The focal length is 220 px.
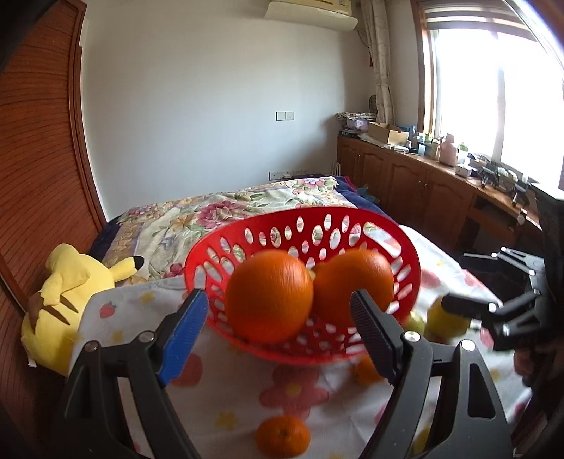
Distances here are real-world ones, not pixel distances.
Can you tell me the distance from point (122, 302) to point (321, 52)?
2412 mm

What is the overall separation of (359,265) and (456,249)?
4.700 feet

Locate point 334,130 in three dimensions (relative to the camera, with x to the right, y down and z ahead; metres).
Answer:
(0.573, -1.097, 2.084)

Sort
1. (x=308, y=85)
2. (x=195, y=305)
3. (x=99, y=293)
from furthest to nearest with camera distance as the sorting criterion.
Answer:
(x=308, y=85) → (x=99, y=293) → (x=195, y=305)

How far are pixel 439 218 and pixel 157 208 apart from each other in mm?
1800

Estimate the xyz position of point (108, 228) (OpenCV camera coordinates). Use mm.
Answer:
(-949, -27, 915)

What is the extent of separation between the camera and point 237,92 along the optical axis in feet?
5.314

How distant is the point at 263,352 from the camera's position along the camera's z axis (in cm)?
13.0

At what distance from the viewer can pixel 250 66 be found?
151.2 centimetres

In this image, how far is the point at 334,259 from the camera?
0.204 meters

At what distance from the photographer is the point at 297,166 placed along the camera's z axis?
219.2cm

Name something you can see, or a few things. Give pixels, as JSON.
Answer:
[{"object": "yellow plush toy", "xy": [67, 293]}]

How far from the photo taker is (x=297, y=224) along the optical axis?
1.103 ft

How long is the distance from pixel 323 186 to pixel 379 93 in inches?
50.00

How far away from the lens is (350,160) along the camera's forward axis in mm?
2036

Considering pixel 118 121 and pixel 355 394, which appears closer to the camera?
pixel 355 394

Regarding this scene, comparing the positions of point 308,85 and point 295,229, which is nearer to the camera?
point 295,229

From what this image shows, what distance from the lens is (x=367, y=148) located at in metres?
1.726
